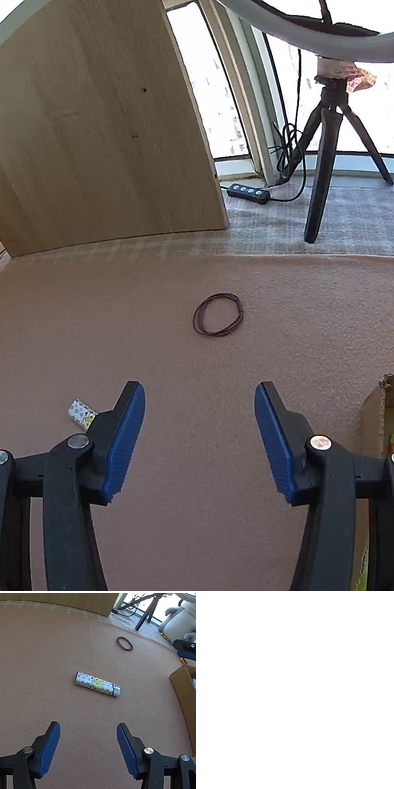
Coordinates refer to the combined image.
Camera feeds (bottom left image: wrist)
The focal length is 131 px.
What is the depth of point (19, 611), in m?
0.262
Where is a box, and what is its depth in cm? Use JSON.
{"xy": [192, 706], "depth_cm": 25.9}
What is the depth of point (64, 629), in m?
0.276
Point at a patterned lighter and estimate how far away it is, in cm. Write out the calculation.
Location: (97, 684)
Endpoints: (75, 677), (120, 692)
Span in the image = √((120 − 75)² + (692 − 677)²) = 47 px
Real span ≈ 8.2 cm
Depth = focal length × real span / span in the image = 131 × 8.2 / 47 = 22.9 cm
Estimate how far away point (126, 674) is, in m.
0.271
